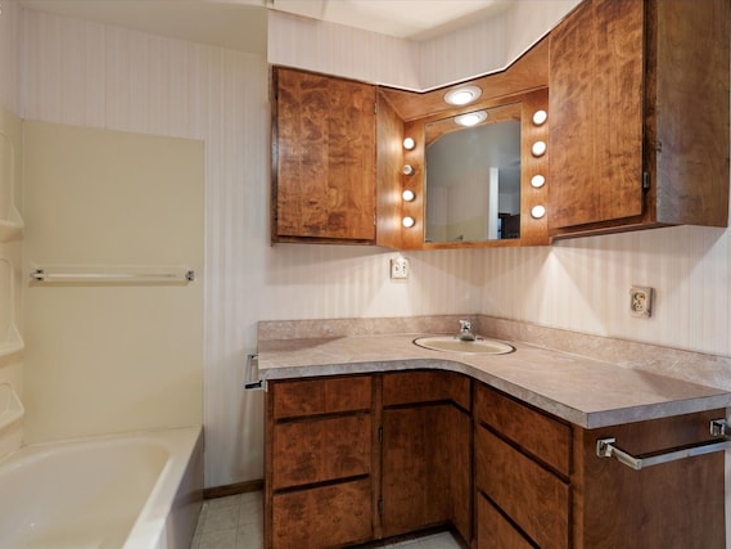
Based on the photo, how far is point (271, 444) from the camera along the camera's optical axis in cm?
135

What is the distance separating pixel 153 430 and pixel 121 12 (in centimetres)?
202

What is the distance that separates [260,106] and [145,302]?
1210 mm

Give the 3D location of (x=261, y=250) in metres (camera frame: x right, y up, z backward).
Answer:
(-0.58, 0.14, -1.90)

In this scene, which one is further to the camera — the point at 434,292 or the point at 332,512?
the point at 434,292

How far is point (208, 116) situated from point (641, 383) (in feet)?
7.29

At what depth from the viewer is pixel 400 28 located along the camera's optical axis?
166 cm

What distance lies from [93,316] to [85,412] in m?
0.46

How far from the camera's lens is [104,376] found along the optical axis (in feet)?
5.51

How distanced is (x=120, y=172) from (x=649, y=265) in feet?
7.71

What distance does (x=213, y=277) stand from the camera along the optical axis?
72.1 inches

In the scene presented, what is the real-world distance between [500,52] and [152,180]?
69.0 inches

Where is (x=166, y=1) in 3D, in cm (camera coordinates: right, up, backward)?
(-90, 122, -154)

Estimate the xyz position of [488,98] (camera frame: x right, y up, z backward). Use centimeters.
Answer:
(60, 87, -174)

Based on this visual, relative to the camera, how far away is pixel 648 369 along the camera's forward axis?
1.35m

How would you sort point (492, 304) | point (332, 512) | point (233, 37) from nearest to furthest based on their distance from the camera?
point (332, 512) → point (233, 37) → point (492, 304)

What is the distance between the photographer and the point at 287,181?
62.4 inches

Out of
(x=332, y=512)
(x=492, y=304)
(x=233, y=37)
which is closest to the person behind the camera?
(x=332, y=512)

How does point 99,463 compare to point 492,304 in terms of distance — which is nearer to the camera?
point 99,463

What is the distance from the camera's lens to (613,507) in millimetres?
1021

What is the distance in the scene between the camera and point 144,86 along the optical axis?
5.68 feet

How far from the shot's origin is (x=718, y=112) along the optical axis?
1127 mm
